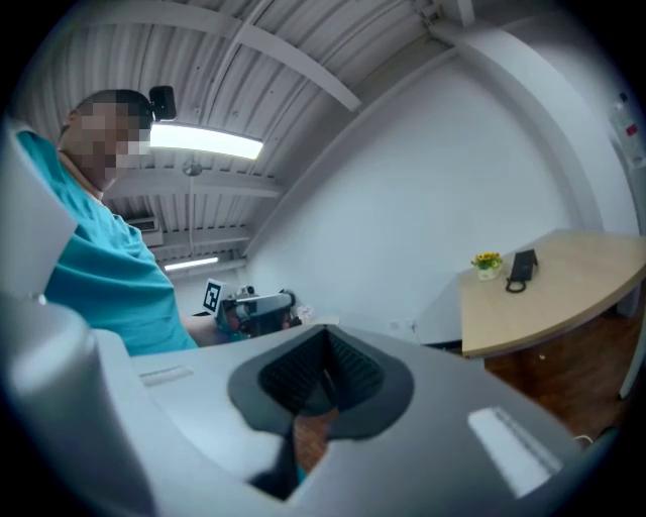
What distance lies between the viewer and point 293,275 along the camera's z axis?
2.46 m

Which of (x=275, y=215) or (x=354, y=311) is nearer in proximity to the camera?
(x=354, y=311)

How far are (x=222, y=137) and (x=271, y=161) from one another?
105.2 centimetres

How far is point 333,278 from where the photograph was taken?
6.141 ft

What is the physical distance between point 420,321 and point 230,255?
472.8 cm

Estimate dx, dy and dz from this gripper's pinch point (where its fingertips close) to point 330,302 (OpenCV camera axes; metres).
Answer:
(0.098, 0.573, 1.875)

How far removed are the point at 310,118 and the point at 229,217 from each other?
7.434 ft

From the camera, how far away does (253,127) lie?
1.21m

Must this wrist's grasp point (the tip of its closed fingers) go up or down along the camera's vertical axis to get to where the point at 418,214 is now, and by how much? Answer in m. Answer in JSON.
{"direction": "up", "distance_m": 0.391}

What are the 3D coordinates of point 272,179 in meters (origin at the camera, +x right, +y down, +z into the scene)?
(-0.785, -1.160, 2.110)

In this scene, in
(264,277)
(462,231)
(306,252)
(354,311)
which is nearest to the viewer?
(462,231)

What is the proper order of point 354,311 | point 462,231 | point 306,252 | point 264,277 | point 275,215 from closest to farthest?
point 462,231, point 354,311, point 306,252, point 275,215, point 264,277

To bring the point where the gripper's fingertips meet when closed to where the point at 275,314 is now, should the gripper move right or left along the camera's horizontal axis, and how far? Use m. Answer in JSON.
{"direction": "left", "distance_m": 0.081}

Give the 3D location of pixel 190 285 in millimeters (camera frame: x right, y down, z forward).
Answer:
(-3483, 776, 3193)

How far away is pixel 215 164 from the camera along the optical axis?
1418 mm

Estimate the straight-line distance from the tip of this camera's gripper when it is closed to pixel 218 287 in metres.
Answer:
0.25

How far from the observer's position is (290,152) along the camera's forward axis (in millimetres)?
1748

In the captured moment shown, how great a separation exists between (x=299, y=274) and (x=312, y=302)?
18.90 inches

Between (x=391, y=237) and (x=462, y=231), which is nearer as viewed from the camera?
(x=462, y=231)

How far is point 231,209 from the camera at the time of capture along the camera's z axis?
96.09 inches

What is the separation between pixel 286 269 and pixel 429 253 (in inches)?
83.92

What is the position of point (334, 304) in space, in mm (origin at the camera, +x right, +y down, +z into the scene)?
(142, 638, 1931)

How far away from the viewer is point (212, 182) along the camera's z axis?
144.6 cm

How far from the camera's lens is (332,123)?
134.1cm

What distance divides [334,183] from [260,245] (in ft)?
7.17

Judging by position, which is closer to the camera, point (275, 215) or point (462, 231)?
point (462, 231)

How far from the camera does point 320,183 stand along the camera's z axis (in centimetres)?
175.3
